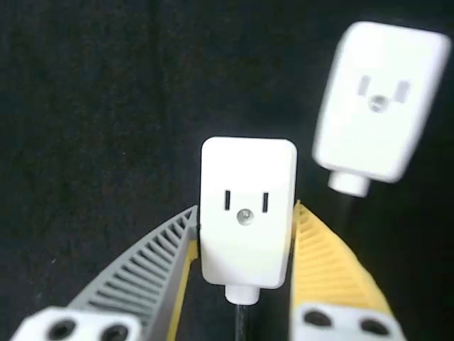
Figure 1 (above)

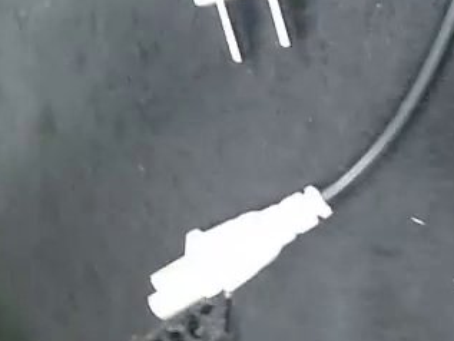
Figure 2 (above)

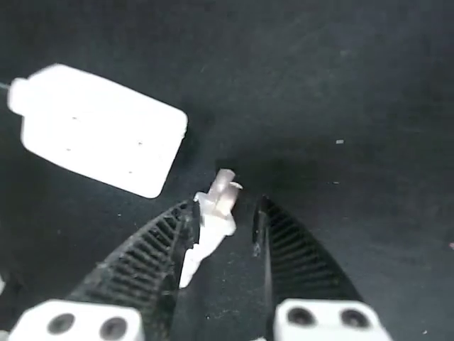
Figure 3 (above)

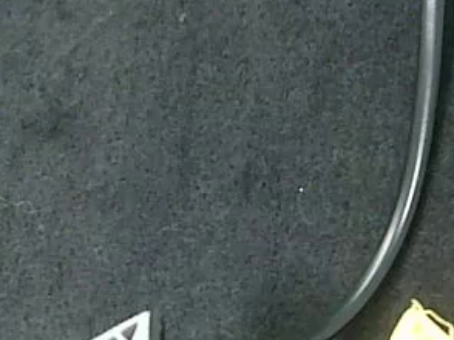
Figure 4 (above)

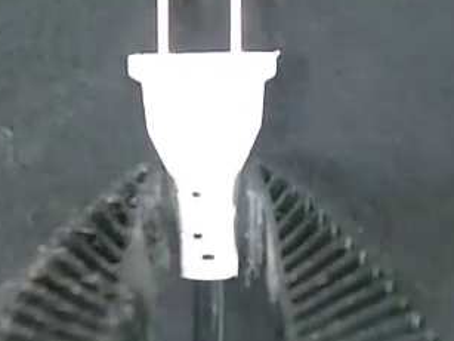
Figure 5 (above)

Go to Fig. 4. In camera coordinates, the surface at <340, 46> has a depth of 6.5 inches.
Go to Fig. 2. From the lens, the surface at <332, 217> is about 6.8 inches away.
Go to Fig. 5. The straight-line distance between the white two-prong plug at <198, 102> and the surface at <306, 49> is 1.1 inches.
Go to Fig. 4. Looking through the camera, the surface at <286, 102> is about 6.4 inches away.
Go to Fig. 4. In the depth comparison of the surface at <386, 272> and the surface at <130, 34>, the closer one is the surface at <386, 272>.
